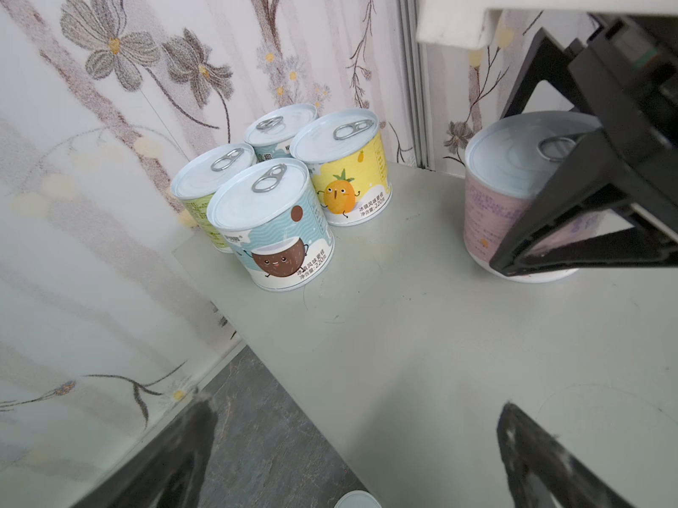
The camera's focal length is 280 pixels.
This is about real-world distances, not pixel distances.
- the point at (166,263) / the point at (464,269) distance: 52.0 cm
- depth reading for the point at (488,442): 12.3 cm
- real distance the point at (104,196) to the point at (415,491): 52.4 cm
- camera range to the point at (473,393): 13.7 cm
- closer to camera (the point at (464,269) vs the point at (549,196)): the point at (549,196)
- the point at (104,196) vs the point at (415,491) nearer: the point at (415,491)
